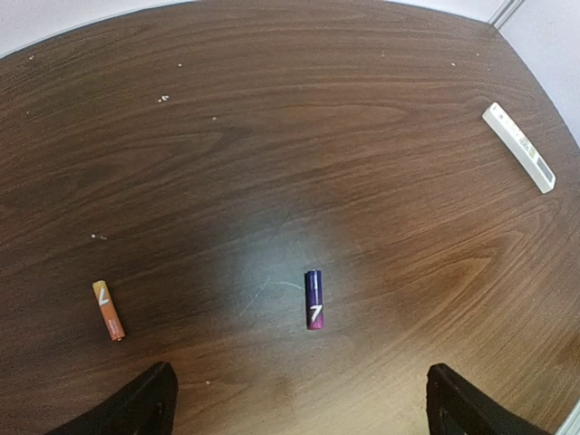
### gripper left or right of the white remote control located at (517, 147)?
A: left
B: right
A

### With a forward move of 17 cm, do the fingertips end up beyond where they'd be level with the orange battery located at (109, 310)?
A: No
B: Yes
B

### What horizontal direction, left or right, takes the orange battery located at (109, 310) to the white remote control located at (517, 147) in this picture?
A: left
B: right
B

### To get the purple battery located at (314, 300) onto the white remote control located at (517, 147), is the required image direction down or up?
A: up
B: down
A

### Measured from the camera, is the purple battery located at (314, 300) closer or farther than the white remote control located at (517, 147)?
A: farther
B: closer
B

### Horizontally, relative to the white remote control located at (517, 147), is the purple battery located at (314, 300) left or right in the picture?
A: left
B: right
A

